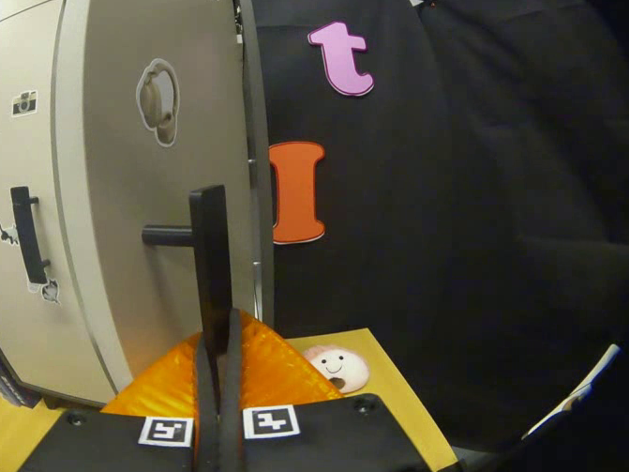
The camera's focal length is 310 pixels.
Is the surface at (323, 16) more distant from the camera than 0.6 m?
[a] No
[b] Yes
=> [a] No
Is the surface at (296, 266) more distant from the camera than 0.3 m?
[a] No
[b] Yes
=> [b] Yes
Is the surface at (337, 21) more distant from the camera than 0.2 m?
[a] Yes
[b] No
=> [a] Yes
